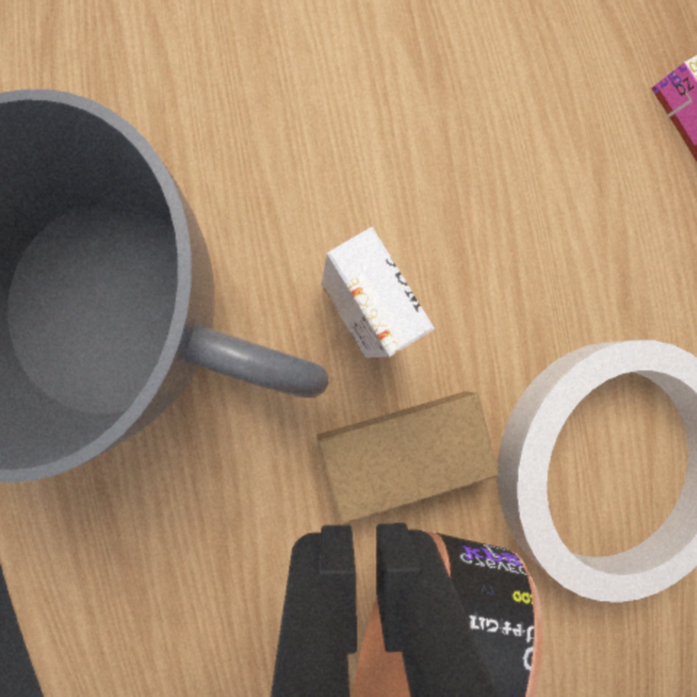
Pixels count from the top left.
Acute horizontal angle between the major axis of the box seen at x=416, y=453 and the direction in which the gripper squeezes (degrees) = 14°
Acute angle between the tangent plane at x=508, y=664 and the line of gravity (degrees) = 62°
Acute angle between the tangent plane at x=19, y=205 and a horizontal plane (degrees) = 81°
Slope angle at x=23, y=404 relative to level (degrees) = 81°
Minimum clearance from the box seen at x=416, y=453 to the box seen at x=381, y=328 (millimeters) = 22 mm
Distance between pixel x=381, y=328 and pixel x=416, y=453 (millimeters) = 64 mm
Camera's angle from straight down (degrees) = 4°
